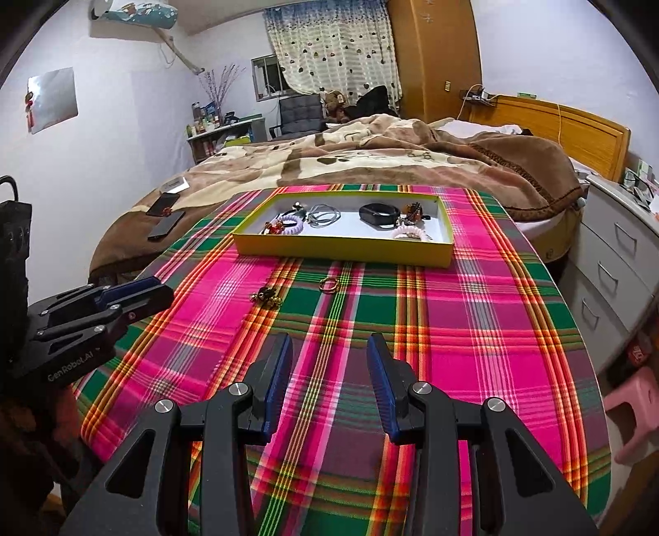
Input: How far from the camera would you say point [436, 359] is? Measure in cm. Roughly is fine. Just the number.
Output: 18
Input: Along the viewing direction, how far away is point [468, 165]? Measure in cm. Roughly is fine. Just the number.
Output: 80
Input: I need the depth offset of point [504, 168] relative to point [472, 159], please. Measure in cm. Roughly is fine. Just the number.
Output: -12
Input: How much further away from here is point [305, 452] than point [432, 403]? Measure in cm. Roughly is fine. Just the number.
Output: 7
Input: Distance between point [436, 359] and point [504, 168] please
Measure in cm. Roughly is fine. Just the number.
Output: 88
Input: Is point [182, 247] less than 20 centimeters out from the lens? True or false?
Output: false
